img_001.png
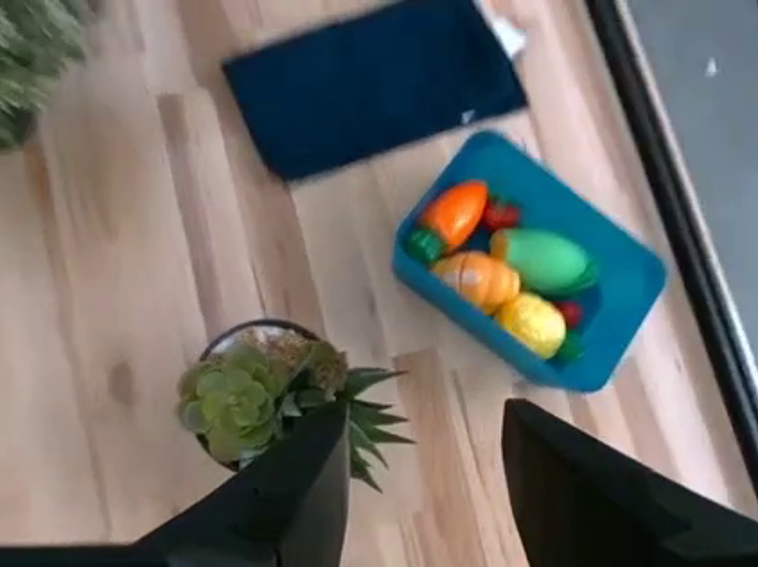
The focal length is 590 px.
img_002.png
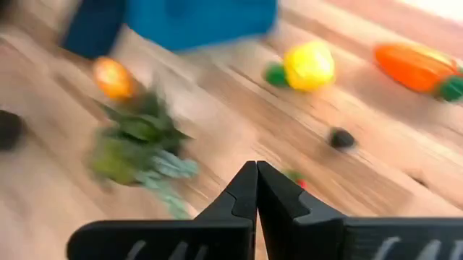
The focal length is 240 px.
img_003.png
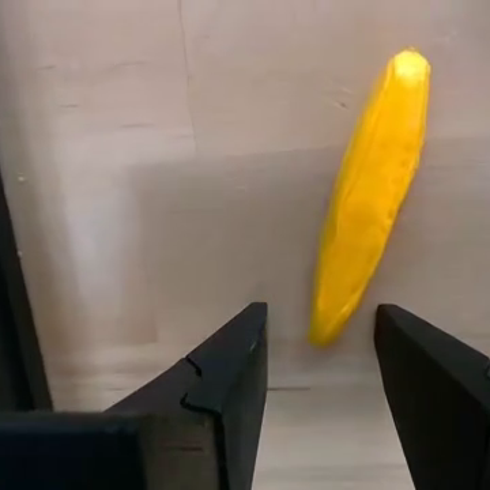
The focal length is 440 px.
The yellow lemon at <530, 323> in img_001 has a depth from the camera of 43.2 cm.
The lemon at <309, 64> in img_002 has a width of 5.1 cm.
